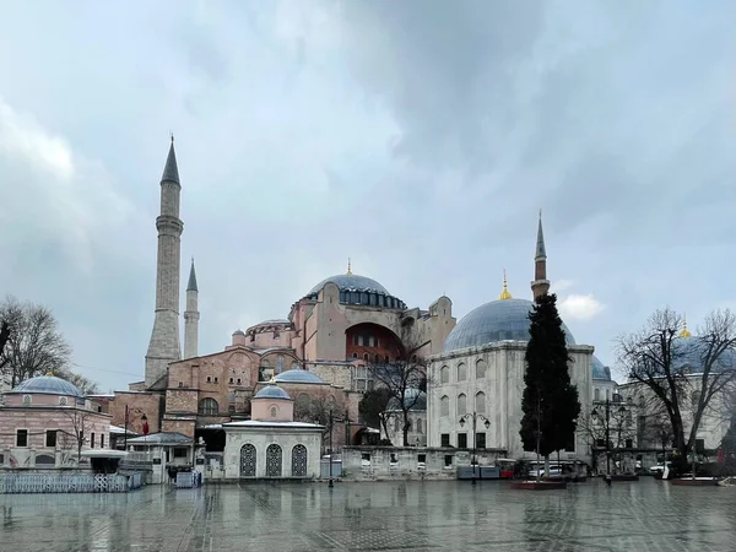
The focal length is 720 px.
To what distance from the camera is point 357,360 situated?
61875mm

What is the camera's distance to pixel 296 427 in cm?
3306

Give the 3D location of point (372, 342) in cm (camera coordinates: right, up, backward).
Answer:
(41, -635, -6800)

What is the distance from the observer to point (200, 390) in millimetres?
53000

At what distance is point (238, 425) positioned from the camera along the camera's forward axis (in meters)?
32.6

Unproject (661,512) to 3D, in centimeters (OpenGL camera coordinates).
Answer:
(645, -518, -1572)

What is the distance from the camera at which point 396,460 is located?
115 feet

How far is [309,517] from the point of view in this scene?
1502 cm

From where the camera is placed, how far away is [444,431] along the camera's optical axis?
42.2 m

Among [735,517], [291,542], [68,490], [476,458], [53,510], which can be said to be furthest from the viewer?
[476,458]

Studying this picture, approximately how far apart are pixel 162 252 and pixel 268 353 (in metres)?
11.8

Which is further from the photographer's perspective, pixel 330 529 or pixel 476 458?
pixel 476 458

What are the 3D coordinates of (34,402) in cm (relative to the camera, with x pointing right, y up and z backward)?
(-1542, -588, -3316)

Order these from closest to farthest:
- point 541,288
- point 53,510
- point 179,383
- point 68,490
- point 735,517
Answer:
point 735,517 < point 53,510 < point 68,490 < point 541,288 < point 179,383

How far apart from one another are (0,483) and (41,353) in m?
20.7

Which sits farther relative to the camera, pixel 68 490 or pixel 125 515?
pixel 68 490

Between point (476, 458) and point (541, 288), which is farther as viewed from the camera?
point (541, 288)

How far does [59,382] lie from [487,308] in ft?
78.3

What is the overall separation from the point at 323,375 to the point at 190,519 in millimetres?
44660

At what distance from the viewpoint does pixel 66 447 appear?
33406 mm

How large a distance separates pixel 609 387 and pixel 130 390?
39.6m

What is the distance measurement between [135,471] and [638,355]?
22031 millimetres

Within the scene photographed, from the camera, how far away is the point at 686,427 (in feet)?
155
